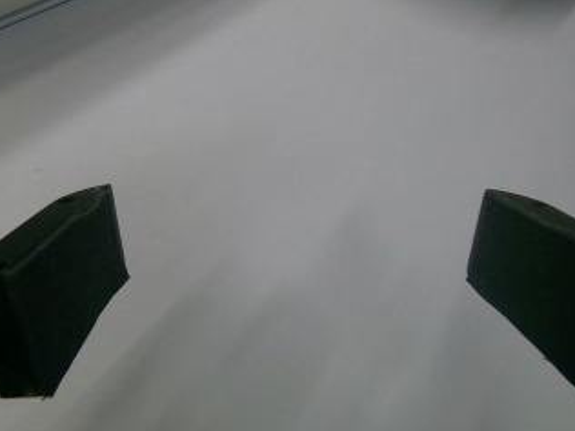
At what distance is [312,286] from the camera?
139mm

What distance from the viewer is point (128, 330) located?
0.123 metres

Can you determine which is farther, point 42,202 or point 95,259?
point 42,202

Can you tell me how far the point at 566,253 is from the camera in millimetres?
73

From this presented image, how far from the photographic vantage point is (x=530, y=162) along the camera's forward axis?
0.185 metres

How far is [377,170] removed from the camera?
0.171 metres

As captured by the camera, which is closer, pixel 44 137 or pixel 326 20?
pixel 44 137

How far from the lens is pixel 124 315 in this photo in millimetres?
125

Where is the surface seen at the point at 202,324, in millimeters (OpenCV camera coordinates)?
(-28, 35, 127)

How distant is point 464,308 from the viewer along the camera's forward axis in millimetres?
141

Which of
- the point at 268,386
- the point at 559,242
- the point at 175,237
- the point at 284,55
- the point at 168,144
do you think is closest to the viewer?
the point at 559,242

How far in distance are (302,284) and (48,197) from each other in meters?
0.101

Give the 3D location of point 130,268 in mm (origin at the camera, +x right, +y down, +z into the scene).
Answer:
(-55, 18, 134)

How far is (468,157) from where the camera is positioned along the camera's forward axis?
0.596ft

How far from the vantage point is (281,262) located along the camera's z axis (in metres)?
0.142

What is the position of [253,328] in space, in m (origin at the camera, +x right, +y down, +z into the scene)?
(-0.011, 0.037, 0.129)

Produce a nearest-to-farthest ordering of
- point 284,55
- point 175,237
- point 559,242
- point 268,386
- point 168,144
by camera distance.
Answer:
point 559,242 < point 268,386 < point 175,237 < point 168,144 < point 284,55

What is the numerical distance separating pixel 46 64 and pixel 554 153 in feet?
0.799

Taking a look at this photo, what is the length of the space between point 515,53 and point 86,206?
0.799 ft

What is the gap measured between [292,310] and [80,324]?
70 mm

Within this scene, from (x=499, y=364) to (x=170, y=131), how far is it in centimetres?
15.2

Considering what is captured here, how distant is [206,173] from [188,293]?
5.1 centimetres

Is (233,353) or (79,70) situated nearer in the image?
(233,353)
